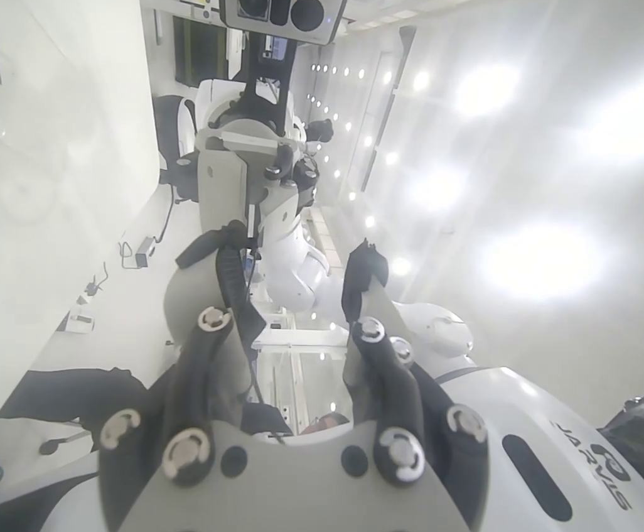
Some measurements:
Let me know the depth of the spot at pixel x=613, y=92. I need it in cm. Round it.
336 cm.

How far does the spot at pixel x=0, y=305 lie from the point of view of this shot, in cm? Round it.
20 cm.

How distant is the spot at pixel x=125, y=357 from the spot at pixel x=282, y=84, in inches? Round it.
100 in.

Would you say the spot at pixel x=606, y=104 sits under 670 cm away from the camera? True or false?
True.

